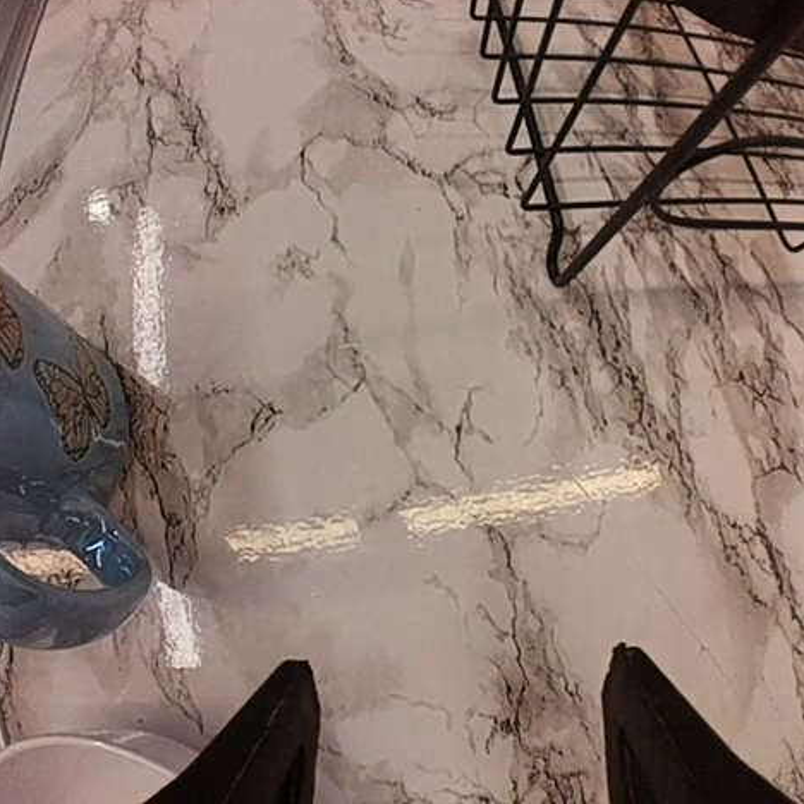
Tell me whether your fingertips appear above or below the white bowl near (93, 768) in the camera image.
above
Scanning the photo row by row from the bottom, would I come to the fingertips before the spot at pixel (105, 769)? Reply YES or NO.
NO
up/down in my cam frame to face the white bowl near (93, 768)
down
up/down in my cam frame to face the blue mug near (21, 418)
up
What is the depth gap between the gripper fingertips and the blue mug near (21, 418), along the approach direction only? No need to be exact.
43 millimeters
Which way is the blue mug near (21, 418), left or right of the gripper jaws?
left
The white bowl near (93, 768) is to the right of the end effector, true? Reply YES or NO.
NO
